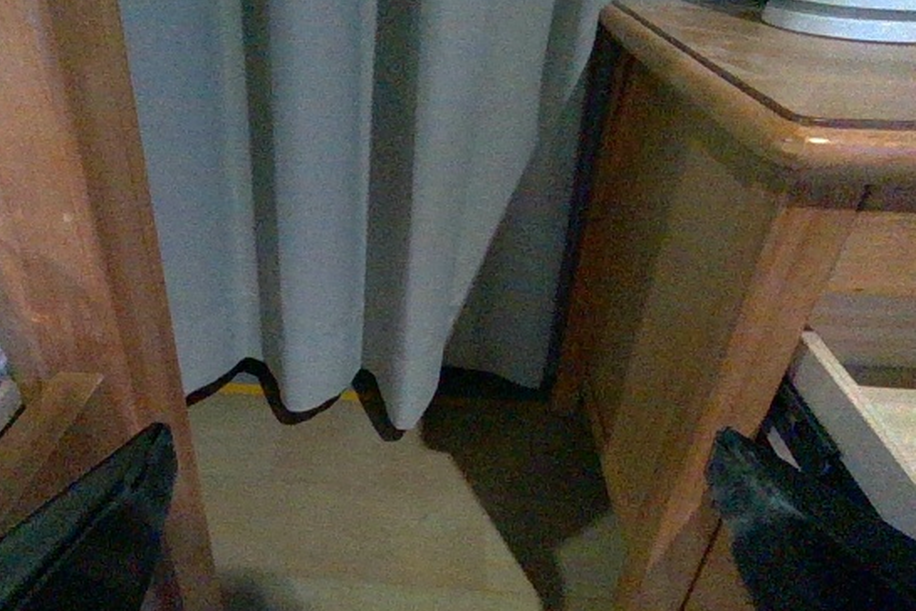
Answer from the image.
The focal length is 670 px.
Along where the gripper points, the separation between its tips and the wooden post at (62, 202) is 190 mm.
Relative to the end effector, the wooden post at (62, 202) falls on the left.
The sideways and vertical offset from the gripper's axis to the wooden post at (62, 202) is 142 mm left and 31 mm down.
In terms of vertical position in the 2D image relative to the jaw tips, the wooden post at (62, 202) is further up.
